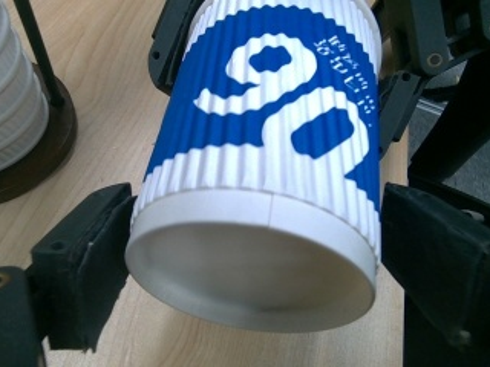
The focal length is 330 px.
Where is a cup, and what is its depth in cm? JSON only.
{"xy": [253, 251], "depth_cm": 6.3}
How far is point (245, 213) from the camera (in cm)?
5.6
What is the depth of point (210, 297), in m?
0.082
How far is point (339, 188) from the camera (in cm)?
6.2
